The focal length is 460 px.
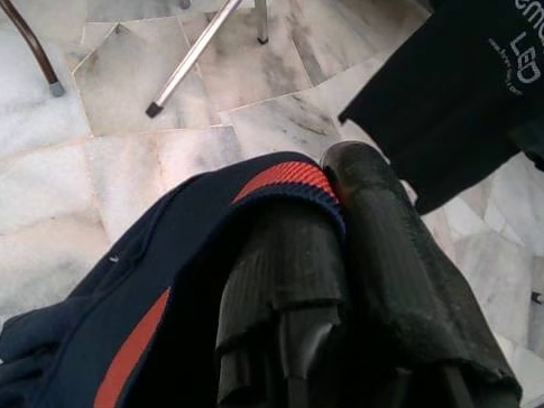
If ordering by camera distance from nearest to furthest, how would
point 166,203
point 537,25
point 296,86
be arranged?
point 166,203 → point 537,25 → point 296,86

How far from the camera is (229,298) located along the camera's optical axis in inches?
2.47

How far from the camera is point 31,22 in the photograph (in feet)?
3.215

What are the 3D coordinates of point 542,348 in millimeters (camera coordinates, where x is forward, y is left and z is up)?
(1248, -713, -381)

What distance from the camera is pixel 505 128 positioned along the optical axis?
0.754 m

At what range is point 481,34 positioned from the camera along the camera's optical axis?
76.7 cm

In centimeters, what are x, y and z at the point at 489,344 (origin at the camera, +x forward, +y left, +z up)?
(7.1, -3.3, -2.1)

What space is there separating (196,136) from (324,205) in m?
1.009

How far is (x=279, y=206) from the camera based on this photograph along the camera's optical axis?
6.6 centimetres

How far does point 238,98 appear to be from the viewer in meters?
1.155

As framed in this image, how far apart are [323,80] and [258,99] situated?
25.5 centimetres

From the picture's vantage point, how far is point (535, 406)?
106.0 cm

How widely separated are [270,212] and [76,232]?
2.842 feet

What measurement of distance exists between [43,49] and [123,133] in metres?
0.229

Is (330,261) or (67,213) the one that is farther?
(67,213)

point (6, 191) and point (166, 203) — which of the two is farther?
point (6, 191)

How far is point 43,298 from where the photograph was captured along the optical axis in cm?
78.3
